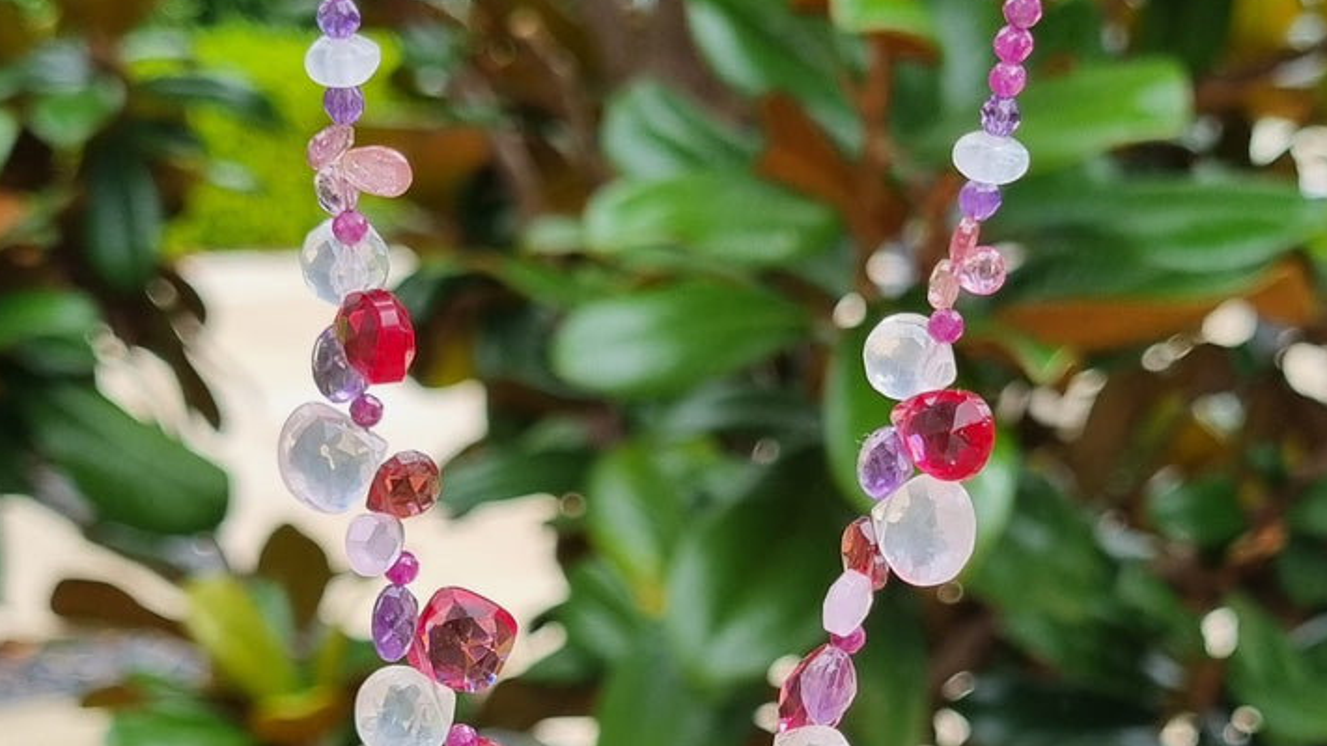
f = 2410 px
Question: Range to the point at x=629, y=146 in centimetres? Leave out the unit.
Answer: 36.8

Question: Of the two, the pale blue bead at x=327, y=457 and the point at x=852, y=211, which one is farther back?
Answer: point at x=852, y=211

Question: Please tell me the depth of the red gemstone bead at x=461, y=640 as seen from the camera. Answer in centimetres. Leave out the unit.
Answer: 26.0

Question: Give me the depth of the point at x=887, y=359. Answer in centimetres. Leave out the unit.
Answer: 25.6

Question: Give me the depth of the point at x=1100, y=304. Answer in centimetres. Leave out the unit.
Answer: 33.0

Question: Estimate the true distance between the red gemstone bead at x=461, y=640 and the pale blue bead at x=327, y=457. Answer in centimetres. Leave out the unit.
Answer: 2.5

